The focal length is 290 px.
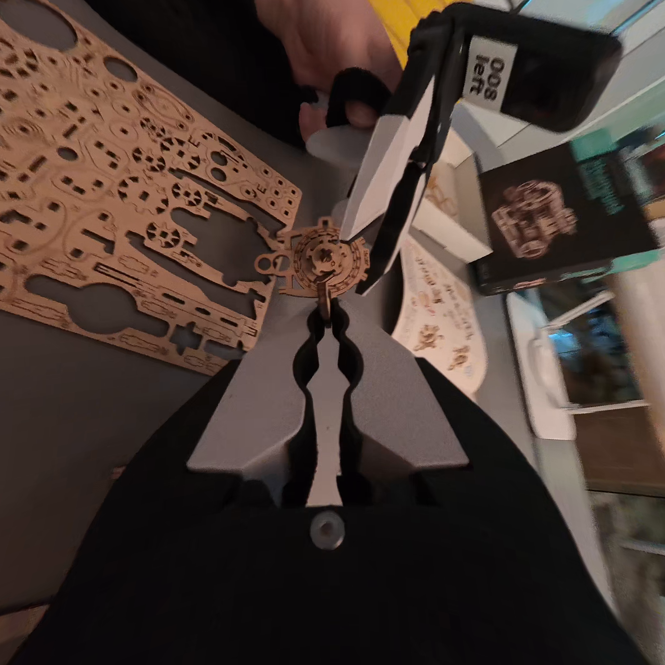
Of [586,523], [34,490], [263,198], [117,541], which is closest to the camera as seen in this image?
[117,541]

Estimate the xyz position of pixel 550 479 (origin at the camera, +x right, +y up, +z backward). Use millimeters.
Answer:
(293, -196, -392)

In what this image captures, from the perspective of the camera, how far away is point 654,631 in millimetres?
2590

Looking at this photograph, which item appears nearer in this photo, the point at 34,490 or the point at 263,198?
the point at 34,490

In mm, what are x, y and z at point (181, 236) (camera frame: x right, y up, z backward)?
(-86, 55, -165)

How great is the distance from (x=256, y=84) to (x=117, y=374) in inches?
8.86

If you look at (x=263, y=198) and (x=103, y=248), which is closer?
(x=103, y=248)

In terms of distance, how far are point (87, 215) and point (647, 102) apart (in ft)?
12.32

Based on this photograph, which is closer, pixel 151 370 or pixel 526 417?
pixel 151 370

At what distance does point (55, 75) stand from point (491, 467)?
0.25 meters

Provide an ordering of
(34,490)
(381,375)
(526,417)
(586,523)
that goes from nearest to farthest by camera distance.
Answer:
(381,375) < (34,490) < (526,417) < (586,523)

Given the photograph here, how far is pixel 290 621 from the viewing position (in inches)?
1.63

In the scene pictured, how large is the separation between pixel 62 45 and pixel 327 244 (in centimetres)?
17.9

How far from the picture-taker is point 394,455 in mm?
66

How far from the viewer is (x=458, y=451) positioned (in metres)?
0.07

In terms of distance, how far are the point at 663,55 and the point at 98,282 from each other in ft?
12.17

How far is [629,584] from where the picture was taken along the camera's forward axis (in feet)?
8.23

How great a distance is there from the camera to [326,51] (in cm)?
17.6

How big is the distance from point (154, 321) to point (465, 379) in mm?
287

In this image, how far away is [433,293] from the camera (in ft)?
1.00

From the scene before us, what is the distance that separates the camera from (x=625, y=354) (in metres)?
3.06

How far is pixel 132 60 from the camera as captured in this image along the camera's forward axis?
17.7cm

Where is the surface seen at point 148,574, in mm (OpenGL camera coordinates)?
(-29, -38, -46)
